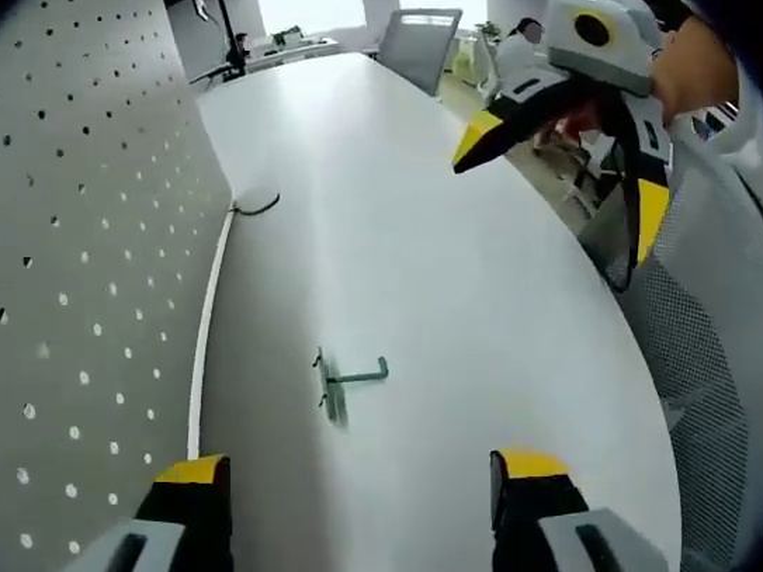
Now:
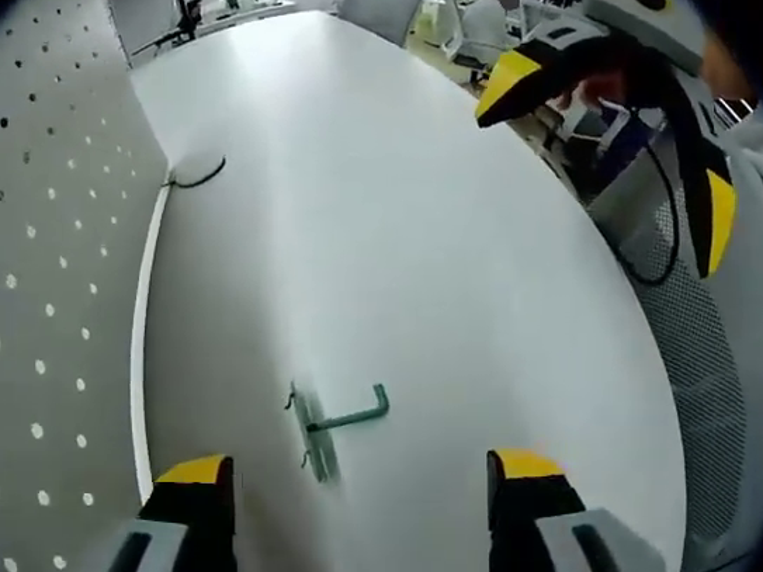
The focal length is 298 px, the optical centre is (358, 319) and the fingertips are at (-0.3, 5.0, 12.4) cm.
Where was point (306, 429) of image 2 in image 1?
[325, 380]
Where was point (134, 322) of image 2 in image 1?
[199, 332]
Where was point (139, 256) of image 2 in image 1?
[207, 272]
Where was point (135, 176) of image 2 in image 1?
[207, 200]
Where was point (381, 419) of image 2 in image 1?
[382, 381]
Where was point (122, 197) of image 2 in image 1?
[190, 214]
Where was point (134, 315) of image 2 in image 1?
[200, 325]
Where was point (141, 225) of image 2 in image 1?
[208, 244]
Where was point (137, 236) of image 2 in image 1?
[203, 253]
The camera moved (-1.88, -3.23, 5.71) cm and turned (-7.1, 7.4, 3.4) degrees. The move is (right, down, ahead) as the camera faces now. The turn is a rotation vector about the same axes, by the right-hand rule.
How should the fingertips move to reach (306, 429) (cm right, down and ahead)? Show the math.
Match in image 1: (325, 380)
Lens distortion: small
With the camera's turn undone = (325, 380) rotated by (7.1, -7.4, -3.4) degrees = (289, 346)
Disparity in y = 346 - 429 = -83 px
Pixels from centre = 346 - 319 = 27 px
Depth = (focal length · move down - pixels from centre · move ahead) / disparity = (298 · (-3.23) - 27 · 5.71) / (-83) = (-962.54 - 154.17) / (-83) = -1116.71 / (-83) = 13.5 cm
Right of the camera ≈ -2.5 cm
Down from the camera ≈ 5.3 cm
From the fingertips = (right, down, depth) - fingertips = (-2.5, 5.3, 13.5) - (-0.3, 5.0, 12.4) = (-2.2, 0.3, 1.1) cm
Is that point where the fingertips would close? maybe
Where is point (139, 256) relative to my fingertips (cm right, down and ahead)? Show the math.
Match in image 1: (207, 272)
Lens distortion: too large to triangulate
Depth by eye ≈ 16.2 cm
Right of the camera ≈ -15.1 cm
Down from the camera ≈ -4.3 cm
From the fingertips = (right, down, depth) - fingertips = (-15.1, -4.3, 16.2) - (-0.3, 5.0, 12.4) = (-14.8, -9.3, 3.8) cm
Is that point where the fingertips would close? no
